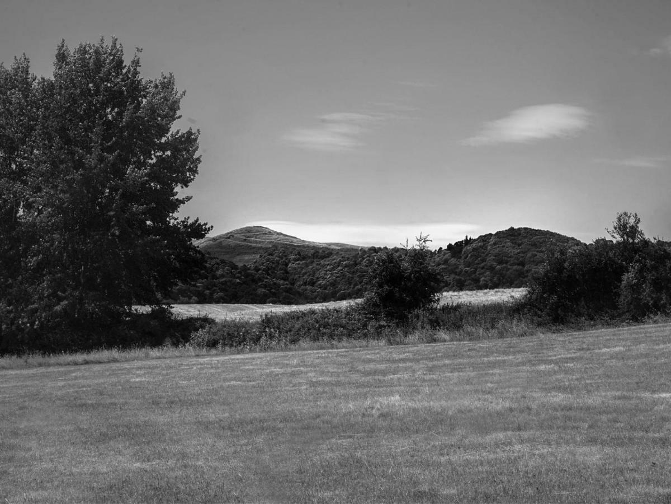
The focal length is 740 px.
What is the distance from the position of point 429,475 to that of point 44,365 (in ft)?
88.8

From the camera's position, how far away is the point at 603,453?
27.8ft

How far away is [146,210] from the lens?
41344mm

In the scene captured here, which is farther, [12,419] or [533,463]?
[12,419]

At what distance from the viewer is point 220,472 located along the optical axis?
8750mm

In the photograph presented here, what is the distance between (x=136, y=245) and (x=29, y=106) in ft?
35.4

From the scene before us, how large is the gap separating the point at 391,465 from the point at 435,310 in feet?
83.4

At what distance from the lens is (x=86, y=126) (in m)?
41.5

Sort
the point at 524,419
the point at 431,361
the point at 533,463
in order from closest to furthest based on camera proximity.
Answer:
the point at 533,463 → the point at 524,419 → the point at 431,361

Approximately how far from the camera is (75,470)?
9273mm

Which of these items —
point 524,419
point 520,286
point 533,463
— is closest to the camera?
point 533,463

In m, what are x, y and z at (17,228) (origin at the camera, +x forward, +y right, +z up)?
(39.34, -16.85, 1.26)

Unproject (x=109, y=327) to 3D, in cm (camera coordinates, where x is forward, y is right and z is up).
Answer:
(3981, -1210, -406)

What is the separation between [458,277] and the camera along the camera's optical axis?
2146 inches

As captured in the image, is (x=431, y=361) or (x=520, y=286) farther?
(x=520, y=286)

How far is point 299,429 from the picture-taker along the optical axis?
11.2 m

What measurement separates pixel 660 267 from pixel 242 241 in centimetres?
4654

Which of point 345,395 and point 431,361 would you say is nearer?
point 345,395

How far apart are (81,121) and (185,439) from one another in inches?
1376

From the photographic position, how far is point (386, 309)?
3422 cm

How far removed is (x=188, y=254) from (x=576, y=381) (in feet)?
106

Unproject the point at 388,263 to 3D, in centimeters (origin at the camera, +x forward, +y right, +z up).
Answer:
(3475, 247, -54)

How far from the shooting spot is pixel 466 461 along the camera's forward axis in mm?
8492
